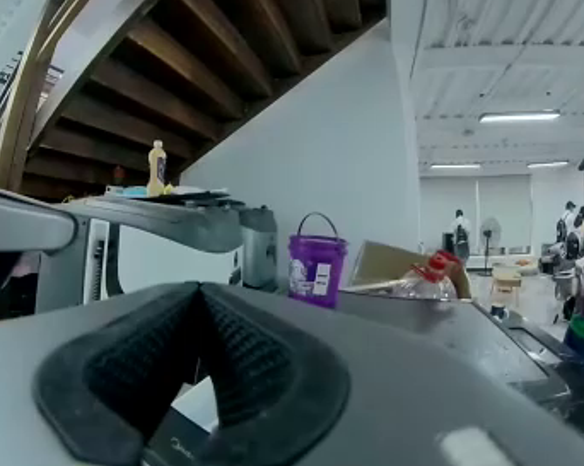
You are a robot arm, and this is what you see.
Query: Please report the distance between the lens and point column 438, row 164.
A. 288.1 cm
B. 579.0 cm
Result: B
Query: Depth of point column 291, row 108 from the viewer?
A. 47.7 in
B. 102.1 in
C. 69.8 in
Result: C
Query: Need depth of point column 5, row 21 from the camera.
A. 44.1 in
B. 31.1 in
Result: B
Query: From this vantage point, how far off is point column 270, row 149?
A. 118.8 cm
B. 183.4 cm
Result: B
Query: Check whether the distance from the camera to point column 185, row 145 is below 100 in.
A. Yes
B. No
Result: A
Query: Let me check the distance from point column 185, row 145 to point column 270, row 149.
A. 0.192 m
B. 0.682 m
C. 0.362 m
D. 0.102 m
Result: B
